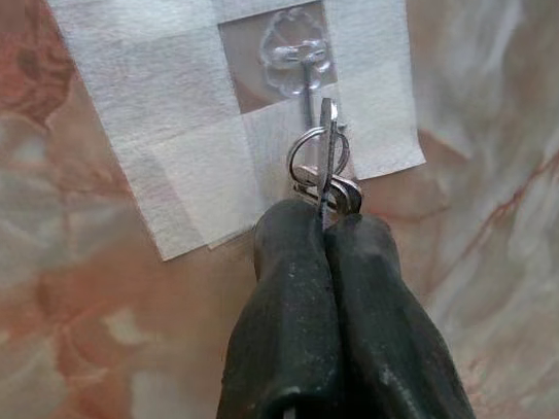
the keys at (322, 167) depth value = 116 mm
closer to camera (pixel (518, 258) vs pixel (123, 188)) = pixel (123, 188)
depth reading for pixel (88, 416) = 121 mm
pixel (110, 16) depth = 93 mm
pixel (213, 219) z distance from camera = 122 mm
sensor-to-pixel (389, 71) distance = 138 mm
